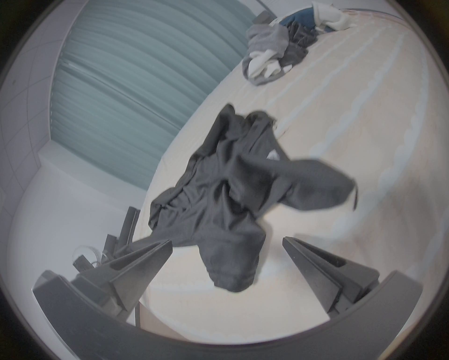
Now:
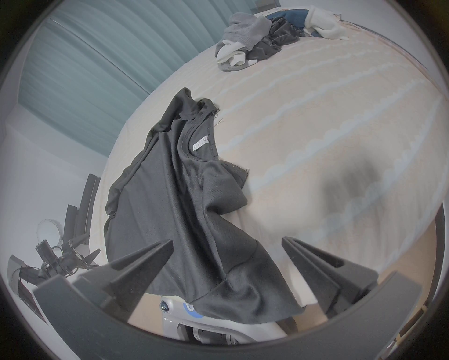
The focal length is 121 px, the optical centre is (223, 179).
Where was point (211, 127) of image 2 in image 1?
[275, 140]
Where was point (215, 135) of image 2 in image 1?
[284, 148]
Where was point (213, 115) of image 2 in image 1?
[271, 126]
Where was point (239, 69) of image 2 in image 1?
[276, 79]
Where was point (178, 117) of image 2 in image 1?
[224, 137]
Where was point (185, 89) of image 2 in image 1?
[229, 105]
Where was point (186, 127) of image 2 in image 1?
[239, 147]
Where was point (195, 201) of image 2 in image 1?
hidden
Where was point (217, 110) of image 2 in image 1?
[274, 120]
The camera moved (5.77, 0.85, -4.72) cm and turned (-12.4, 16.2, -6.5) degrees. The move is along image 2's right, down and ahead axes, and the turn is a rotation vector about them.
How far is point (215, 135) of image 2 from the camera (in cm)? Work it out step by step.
Same point in image 1: (284, 148)
Lens distortion: too large to triangulate
Depth ~ 19.8 cm
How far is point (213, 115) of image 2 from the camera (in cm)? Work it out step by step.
Same point in image 1: (271, 126)
Lens distortion: too large to triangulate
Depth ~ 21.8 cm
